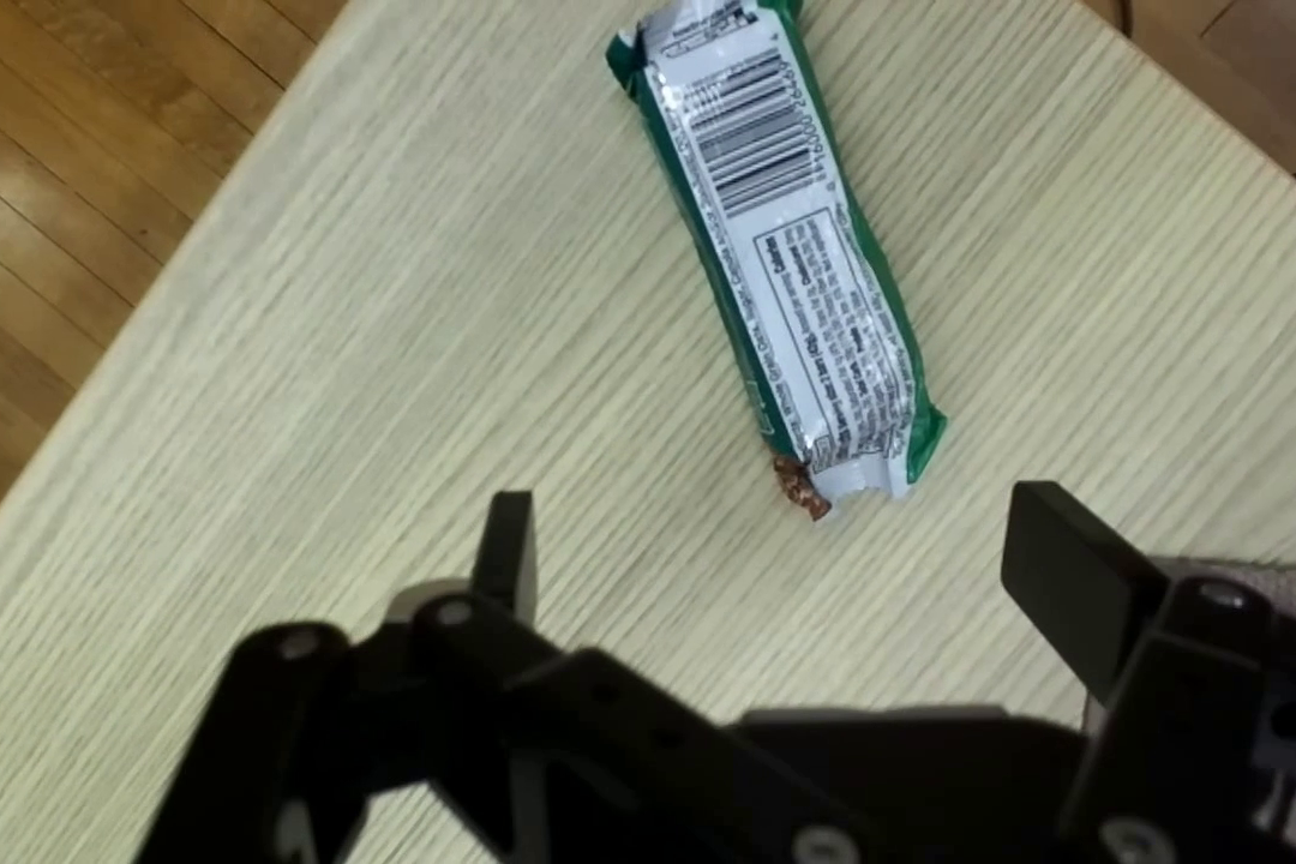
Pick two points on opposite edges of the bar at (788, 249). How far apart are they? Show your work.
Real size ≈ 3.9 cm
Endpoints: (709, 282), (865, 218)
Size in the image = √((865 - 709)² + (282 - 218)²) = 169 px
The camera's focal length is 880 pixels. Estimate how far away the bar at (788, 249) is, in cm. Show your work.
Depth = focal length × real size / size in the image = 880 × 3.9 / 169 = 20.3 cm
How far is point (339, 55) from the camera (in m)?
0.227
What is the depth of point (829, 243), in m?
0.203
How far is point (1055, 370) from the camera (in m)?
0.230
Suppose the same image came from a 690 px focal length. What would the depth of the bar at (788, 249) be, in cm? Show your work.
Depth = focal length × real size / size in the image = 690 × 3.9 / 169 = 15.9 cm
